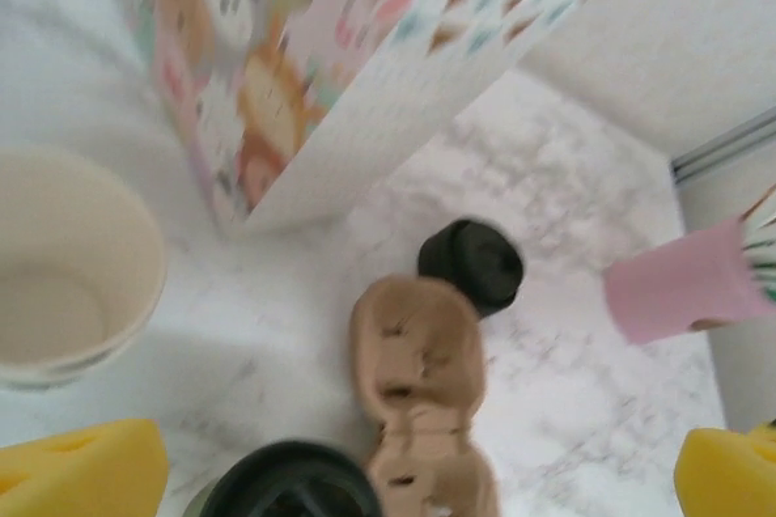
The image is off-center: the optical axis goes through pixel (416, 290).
Query: Report the vector from the camera to the brown cardboard carrier as three numbers in mm, with axes x right, y down, z forward.
Result: (-2, 32, 406)
Query: Report the 3D vector pointing from the gripper's fingertips to the cup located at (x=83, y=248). Axes: x right, y down, z forward. Units: mm.
Result: (-159, -50, 145)
